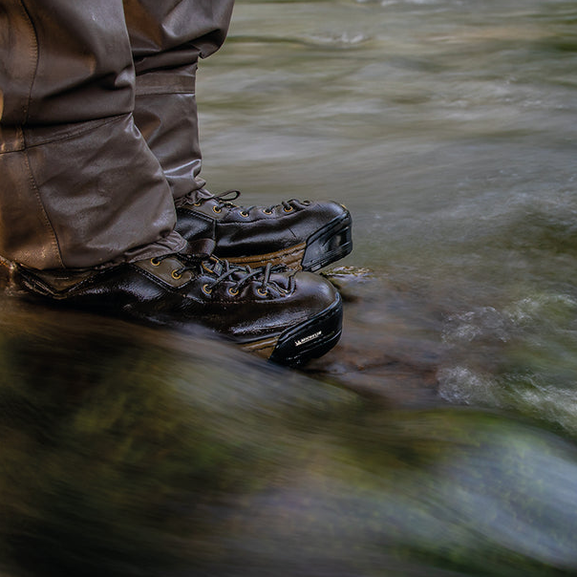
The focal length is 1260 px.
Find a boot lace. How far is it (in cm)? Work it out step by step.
Location: (237, 275)
Edges: (153, 262), (292, 285)
Size in pixels = √((292 − 153)² + (285 − 262)²) = 141 px
True size ≈ 12.2 cm
Distance from the camera = focal length × true size / size in pixels = 1260 × 12.2 / 141 = 109.0 cm
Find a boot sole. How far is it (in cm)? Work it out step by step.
Location: (308, 249)
Edges: (230, 262), (351, 237)
Size in pixels = √((351 − 230)² + (262 − 237)²) = 124 px
True size ≈ 11.9 cm
Distance from the camera = focal length × true size / size in pixels = 1260 × 11.9 / 124 = 120.9 cm
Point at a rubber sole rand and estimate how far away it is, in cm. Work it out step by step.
Location: (302, 339)
Edges: (244, 349), (341, 321)
Size in pixels = √((341 − 244)² + (349 − 321)²) = 101 px
True size ≈ 8.3 cm
Distance from the camera = focal length × true size / size in pixels = 1260 × 8.3 / 101 = 103.5 cm
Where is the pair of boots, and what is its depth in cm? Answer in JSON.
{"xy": [221, 278], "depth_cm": 107.9}
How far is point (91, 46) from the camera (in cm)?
99.7
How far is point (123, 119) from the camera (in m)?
1.045
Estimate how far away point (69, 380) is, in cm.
95.3
